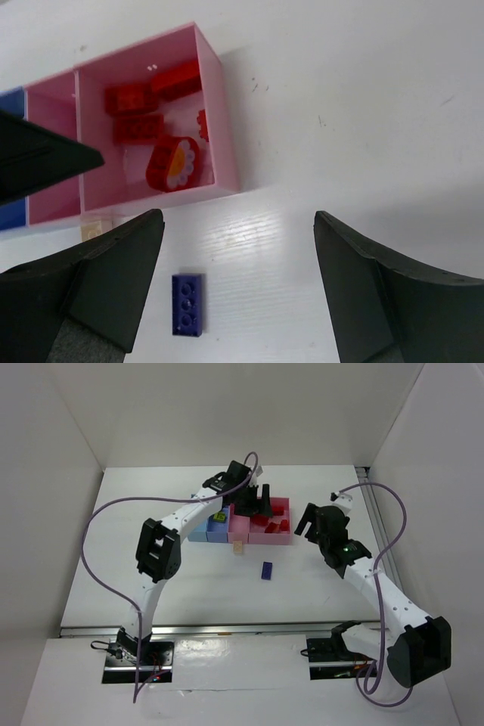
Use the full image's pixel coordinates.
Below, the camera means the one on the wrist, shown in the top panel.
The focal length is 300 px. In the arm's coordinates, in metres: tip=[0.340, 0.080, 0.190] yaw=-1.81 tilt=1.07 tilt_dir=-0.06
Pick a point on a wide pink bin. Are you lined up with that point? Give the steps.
Wide pink bin: at (219, 113)
Where the gripper would land if lowered vertically: (293, 224)
Gap right in the picture ≈ -0.070 m
Gap up in the picture ≈ 0.114 m
Picture right, in the arm's axes = (cos(yaw), sin(yaw)) = (cos(-1.81), sin(-1.81)) = (-0.237, -0.972)
Picture up, in the arm's axes = (-sin(yaw), cos(yaw)) = (0.972, -0.237)
Move = gap right × picture right + gap up × picture up = -0.070 × (-0.237, -0.972) + 0.114 × (0.972, -0.237) = (0.127, 0.041) m
Goal = tip + move = (0.340, 0.080) + (0.127, 0.041) = (0.467, 0.121) m
Length of the move = √(0.127² + 0.041²) = 0.133 m
Lined up (within 0.02 m)? 0.133 ≥ 0.02, so no
